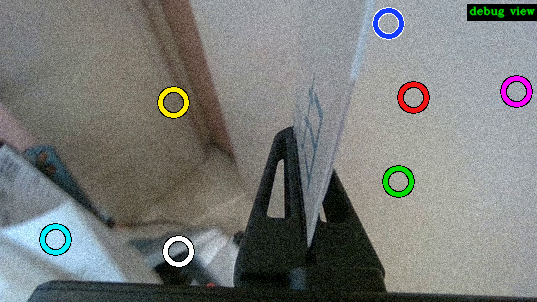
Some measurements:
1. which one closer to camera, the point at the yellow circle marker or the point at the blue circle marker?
The point at the blue circle marker.
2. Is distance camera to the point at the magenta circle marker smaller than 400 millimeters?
Yep
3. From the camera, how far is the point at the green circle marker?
Estimated at 464 millimeters.
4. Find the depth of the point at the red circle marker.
It's about 336 millimeters away.
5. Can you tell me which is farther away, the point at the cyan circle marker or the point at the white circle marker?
The point at the white circle marker is the more distant one.
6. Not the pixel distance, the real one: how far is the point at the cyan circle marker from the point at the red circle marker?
I'd say 392 millimeters.
